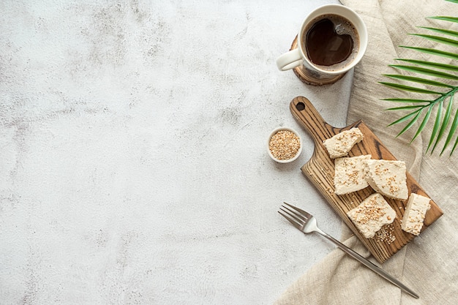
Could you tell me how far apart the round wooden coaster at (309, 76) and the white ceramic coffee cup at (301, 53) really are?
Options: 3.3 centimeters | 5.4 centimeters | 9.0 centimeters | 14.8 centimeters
5.4 centimeters
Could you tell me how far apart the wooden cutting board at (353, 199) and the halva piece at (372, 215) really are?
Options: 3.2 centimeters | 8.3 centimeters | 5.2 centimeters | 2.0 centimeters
3.2 centimeters
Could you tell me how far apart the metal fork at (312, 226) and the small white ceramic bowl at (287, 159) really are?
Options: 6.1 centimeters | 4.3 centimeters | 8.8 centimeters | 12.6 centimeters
8.8 centimeters
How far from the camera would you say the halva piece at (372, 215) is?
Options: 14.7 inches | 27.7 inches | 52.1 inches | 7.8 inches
27.7 inches
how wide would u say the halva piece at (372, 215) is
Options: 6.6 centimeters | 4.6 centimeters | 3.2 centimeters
4.6 centimeters
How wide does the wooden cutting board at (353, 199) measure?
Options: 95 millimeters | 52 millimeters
95 millimeters
